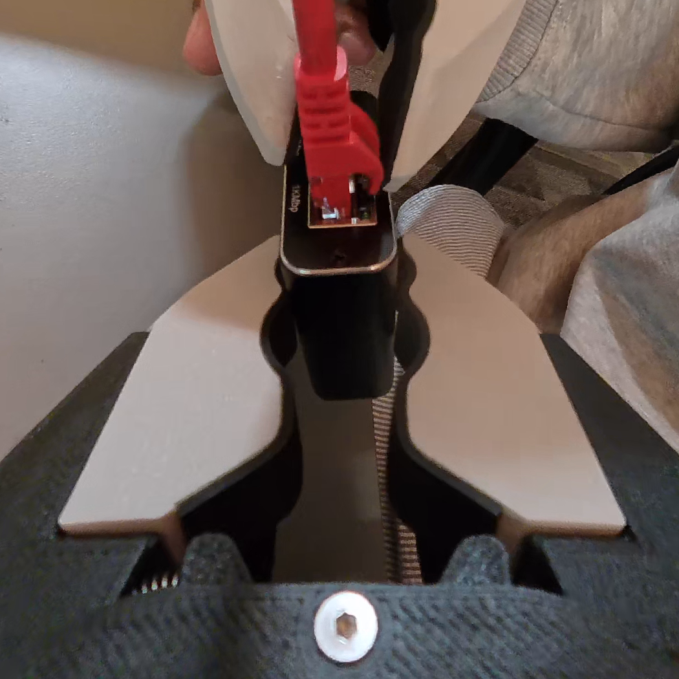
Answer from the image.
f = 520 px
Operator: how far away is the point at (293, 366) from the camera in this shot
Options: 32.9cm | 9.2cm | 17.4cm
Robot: 17.4cm
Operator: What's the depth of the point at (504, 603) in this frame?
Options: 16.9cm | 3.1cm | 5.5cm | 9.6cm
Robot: 5.5cm
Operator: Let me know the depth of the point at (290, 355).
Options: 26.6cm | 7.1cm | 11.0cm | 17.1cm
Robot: 11.0cm
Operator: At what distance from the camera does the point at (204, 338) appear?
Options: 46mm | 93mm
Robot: 93mm
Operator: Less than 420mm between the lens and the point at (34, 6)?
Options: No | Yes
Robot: Yes
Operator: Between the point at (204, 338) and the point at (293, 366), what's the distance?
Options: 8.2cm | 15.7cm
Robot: 8.2cm
